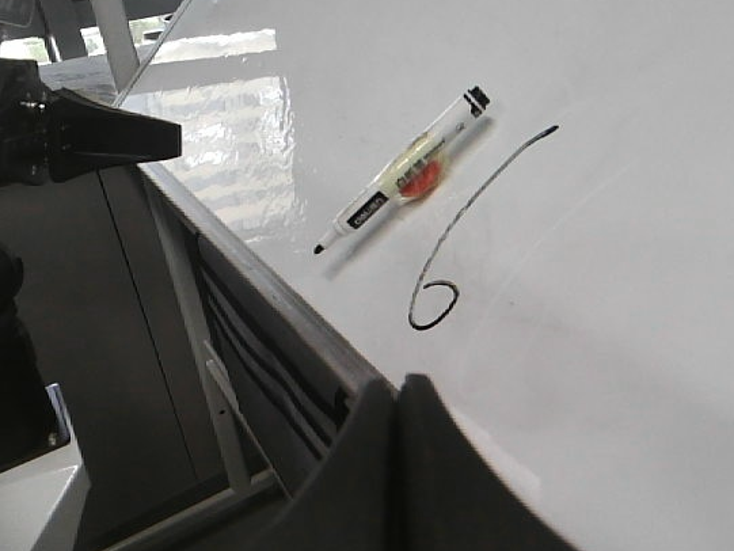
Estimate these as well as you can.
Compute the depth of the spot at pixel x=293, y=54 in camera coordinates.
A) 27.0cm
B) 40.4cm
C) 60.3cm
C

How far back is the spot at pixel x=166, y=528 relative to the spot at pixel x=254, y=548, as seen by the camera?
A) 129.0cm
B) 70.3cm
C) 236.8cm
A

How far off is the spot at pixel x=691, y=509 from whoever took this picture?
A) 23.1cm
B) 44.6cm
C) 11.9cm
A

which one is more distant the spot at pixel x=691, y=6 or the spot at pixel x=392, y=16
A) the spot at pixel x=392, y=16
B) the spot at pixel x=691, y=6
A

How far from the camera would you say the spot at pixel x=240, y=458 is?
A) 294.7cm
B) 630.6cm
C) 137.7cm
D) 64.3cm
C

